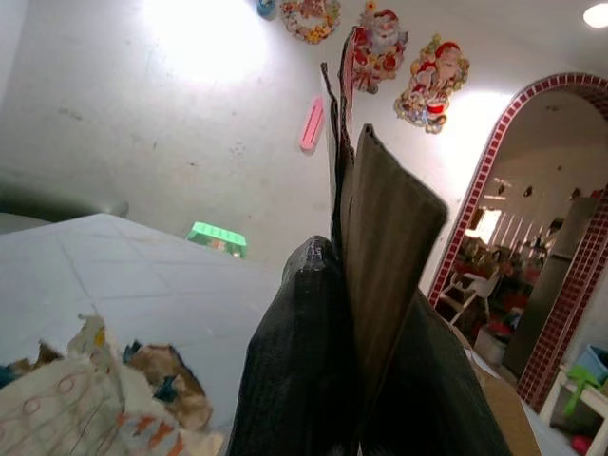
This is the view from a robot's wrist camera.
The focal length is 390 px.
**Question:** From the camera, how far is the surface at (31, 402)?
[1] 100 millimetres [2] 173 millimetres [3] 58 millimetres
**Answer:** 2

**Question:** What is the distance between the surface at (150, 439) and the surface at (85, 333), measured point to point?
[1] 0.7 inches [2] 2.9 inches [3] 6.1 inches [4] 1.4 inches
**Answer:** 2

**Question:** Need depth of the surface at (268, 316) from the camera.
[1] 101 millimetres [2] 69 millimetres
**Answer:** 2

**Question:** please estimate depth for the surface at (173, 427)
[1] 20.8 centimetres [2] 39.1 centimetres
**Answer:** 1

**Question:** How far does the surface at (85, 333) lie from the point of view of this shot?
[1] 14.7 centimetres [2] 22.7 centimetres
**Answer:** 2

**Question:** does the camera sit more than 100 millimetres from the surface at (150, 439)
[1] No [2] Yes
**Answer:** 2

